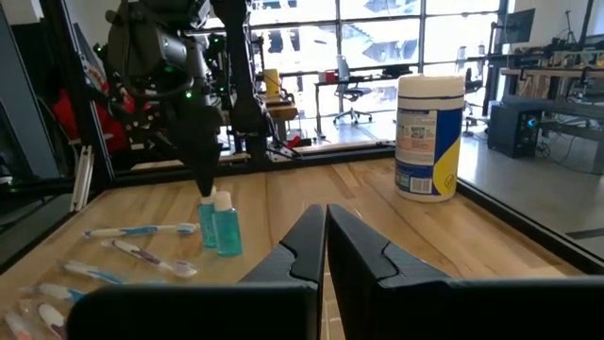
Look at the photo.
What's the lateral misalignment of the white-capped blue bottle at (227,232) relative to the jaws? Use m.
Probably 0.108 m left.

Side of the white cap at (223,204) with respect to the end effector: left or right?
I'd say left.

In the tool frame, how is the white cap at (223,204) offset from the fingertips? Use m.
Go 0.111 m left, 0.128 m down and 0.257 m forward.

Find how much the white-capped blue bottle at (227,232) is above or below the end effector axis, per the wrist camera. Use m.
About 0.170 m down.

